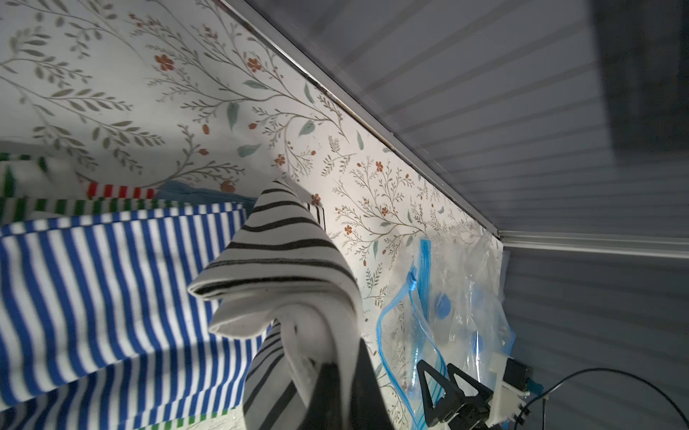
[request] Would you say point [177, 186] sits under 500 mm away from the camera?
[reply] yes
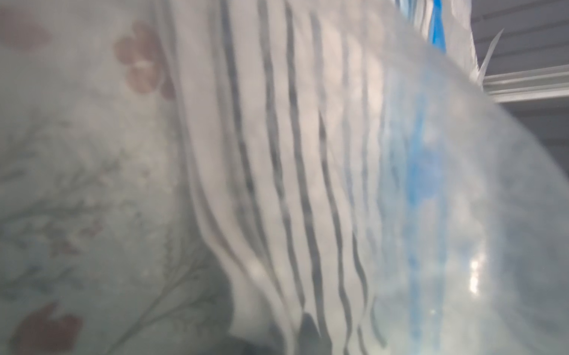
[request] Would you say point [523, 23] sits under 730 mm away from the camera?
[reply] yes
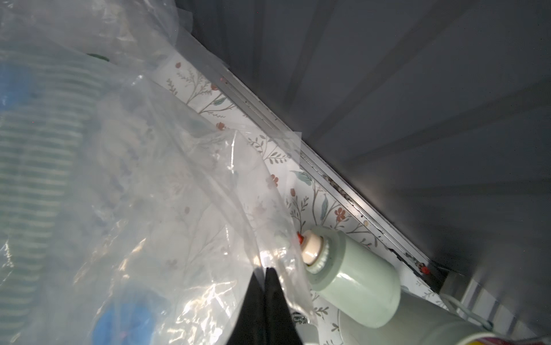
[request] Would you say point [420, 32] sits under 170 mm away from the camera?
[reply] yes
